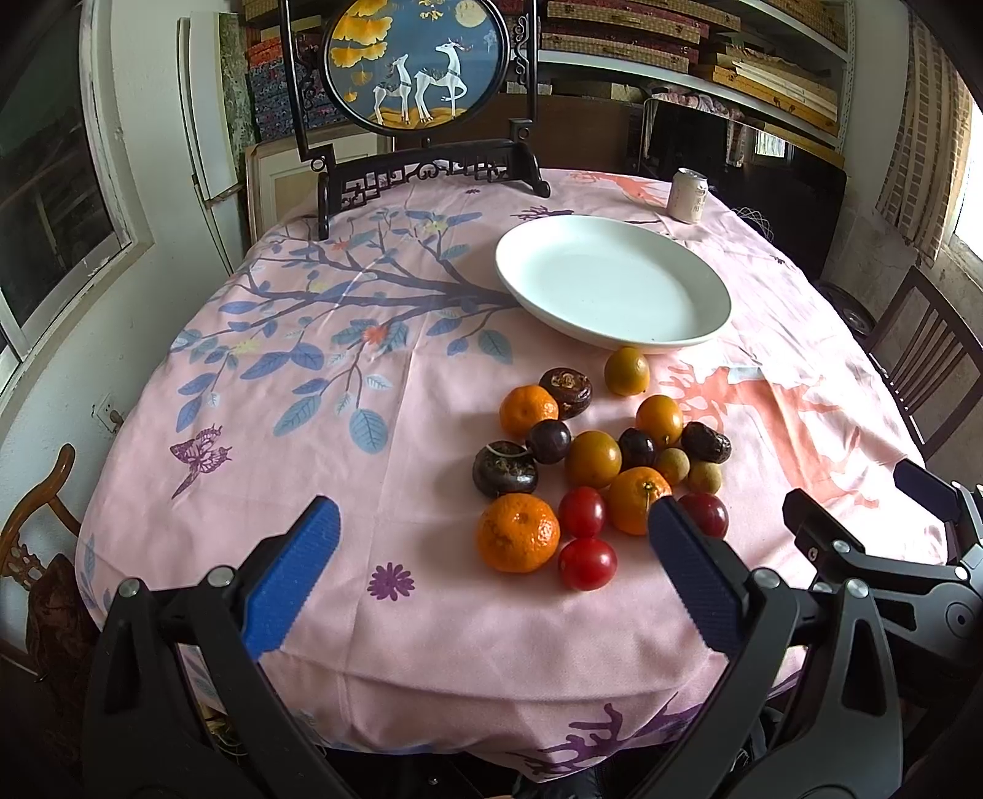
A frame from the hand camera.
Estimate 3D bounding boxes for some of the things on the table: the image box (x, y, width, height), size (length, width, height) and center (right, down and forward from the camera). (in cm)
1. red cherry tomato: [558, 538, 59, 53], [2.9, 2.8, 2.4], [5.1, 9.2, 18.9] cm
2. red cherry tomato: [557, 486, 50, 52], [2.7, 2.6, 2.2], [5.2, 6.9, 21.0] cm
3. yellow-orange round fruit: [565, 430, 57, 59], [3.3, 2.9, 2.8], [6.3, 4.2, 22.9] cm
4. yellow-orange round fruit: [635, 395, 49, 54], [3.4, 2.9, 2.8], [11.8, 2.0, 24.8] cm

